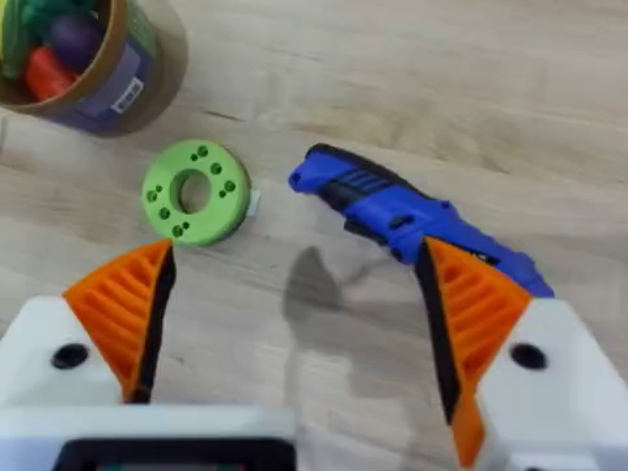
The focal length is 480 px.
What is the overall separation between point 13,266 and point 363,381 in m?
0.33

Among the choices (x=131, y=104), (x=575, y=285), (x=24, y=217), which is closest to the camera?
(x=575, y=285)

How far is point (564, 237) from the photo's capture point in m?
0.36

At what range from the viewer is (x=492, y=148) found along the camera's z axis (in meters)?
0.38

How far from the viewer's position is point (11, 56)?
0.36 m

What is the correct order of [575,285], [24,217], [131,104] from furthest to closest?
[24,217]
[131,104]
[575,285]

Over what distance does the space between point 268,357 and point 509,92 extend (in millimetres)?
282

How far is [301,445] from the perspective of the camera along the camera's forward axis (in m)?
0.38

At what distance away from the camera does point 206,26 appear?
1.370ft

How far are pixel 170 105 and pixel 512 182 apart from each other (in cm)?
29.1

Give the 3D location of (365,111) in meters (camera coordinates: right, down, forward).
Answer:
(0.042, -0.101, 0.391)

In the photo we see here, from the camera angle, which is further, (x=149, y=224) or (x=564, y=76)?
(x=149, y=224)

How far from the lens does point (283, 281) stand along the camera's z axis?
0.39 meters

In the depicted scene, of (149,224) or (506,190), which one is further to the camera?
(149,224)

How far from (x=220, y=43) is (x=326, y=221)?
184 millimetres

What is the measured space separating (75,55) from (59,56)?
0.059 feet

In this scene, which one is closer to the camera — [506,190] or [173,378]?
[506,190]

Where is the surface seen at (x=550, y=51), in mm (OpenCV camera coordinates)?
(180, -141, 374)

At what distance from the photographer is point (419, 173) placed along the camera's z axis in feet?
1.25

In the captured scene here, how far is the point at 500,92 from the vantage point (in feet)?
1.24

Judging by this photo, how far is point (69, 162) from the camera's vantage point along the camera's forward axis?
0.43 metres

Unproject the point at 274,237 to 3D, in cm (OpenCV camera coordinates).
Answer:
(-3.3, 0.2, 39.5)

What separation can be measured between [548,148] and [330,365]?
0.23 m
